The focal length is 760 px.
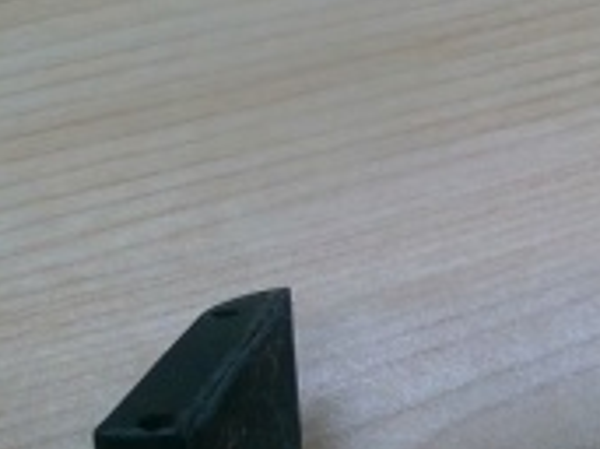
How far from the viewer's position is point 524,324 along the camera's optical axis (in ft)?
0.369

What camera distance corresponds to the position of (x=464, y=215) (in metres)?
0.125

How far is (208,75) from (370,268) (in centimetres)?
5.2

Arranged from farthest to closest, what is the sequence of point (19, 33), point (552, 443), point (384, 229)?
point (19, 33) → point (384, 229) → point (552, 443)

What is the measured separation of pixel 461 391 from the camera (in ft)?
0.355

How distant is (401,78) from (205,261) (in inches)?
1.97

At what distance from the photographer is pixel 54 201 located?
0.139m

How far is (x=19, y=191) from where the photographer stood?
14.1 cm

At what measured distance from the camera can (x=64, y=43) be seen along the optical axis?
0.160 meters

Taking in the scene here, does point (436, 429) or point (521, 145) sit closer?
point (436, 429)

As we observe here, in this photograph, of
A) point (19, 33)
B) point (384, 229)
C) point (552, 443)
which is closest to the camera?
point (552, 443)

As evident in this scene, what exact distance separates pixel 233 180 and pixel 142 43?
39 mm

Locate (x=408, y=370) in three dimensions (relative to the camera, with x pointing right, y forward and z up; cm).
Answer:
(1.6, 11.1, -2.2)

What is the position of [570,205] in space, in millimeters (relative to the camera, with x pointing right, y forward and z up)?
(45, 123, 3)

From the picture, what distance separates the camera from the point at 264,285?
0.123 meters

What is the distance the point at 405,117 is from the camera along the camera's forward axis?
0.138 m

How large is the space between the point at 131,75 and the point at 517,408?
0.095 meters

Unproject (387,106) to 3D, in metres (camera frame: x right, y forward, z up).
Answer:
(0.016, 0.140, 0.021)

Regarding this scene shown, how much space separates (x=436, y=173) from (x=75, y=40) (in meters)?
0.076

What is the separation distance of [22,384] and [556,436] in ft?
0.259

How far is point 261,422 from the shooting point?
0.081 m

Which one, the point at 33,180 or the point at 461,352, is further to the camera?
the point at 33,180

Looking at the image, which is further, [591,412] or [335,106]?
[335,106]
